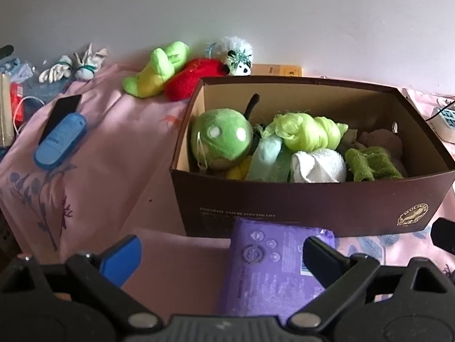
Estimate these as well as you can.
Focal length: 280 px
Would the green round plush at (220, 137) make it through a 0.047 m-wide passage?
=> No
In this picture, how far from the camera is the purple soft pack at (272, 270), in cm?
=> 22.5
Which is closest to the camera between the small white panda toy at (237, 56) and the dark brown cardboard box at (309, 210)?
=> dark brown cardboard box
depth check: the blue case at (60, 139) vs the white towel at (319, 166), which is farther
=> blue case
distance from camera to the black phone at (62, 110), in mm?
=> 571
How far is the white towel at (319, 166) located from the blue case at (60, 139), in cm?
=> 46.6
